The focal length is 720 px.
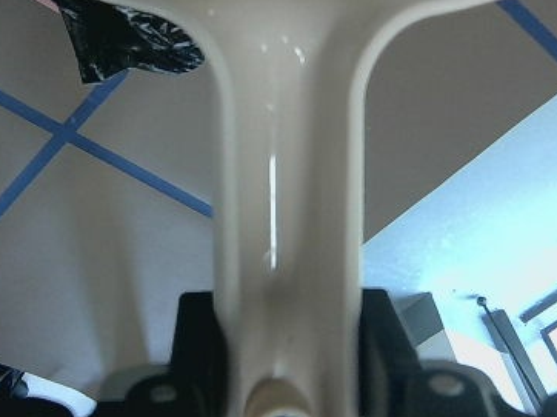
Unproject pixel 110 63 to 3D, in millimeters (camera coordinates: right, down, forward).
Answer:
(-71, -61, 296)

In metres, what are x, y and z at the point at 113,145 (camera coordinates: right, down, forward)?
(-0.107, -0.041, 0.459)

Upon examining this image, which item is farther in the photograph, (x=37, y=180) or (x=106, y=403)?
(x=37, y=180)

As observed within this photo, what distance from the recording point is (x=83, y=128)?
0.446 meters

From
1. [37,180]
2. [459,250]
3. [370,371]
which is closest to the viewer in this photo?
[370,371]

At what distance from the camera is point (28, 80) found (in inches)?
16.40

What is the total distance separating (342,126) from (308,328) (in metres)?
0.042

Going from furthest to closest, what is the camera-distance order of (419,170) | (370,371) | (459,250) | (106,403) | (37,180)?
(459,250), (419,170), (37,180), (370,371), (106,403)

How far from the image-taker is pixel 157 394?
0.360 ft

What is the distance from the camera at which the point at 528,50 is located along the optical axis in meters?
0.460

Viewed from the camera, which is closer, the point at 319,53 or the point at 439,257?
the point at 319,53

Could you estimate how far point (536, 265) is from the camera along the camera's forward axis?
1.948 meters

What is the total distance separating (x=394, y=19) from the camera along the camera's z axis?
14.7 centimetres

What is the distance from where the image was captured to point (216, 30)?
0.479 ft

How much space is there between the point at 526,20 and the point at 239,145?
0.354 meters

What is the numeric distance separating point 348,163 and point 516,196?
5.587 ft

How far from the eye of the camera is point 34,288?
539mm

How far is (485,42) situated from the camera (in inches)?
17.75

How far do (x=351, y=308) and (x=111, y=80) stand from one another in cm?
31.5

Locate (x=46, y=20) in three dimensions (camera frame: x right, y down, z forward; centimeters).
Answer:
(-13.0, -10.6, 39.2)

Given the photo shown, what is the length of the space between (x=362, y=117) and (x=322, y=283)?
1.38 inches

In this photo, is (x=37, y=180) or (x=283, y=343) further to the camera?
(x=37, y=180)

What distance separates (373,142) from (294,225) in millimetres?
351
